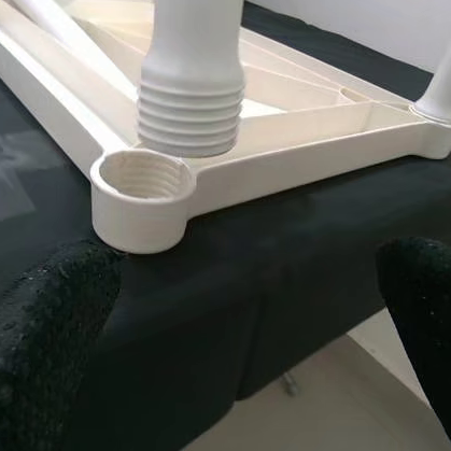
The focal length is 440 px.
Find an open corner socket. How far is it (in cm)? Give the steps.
Position in the image: (142, 182)
Edge pixels: (93, 201), (189, 201)
Span in pixels = 189 − 93 = 96 px
Real span ≈ 5.0 cm
Depth = focal length × real span ÷ span in pixels = 440 × 5.0 ÷ 96 = 22.9 cm
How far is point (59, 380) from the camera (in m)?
0.070
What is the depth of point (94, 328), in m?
0.087
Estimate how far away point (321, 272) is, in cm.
28.4
